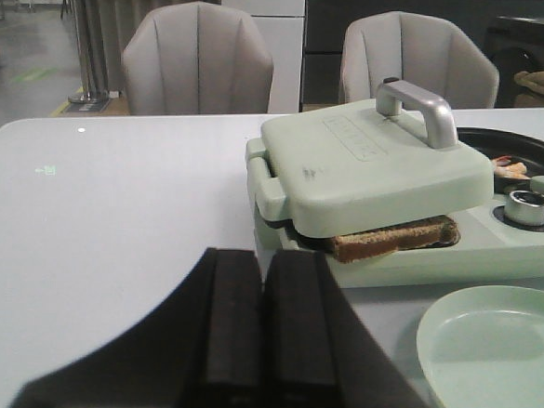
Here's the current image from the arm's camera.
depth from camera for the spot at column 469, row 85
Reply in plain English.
The spot at column 469, row 85 sits about 1356 millimetres away.
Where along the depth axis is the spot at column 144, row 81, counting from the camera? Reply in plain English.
That's 1479 millimetres.
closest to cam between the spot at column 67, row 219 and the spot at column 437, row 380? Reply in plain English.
The spot at column 437, row 380 is closest.
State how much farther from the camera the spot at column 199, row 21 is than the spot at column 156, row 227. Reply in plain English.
It's 1008 millimetres deeper.
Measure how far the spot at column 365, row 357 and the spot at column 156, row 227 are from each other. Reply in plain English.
Looks like 464 millimetres.
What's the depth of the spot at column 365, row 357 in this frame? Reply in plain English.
The depth is 78 millimetres.
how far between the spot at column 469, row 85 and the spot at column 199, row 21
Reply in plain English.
Just about 892 millimetres.
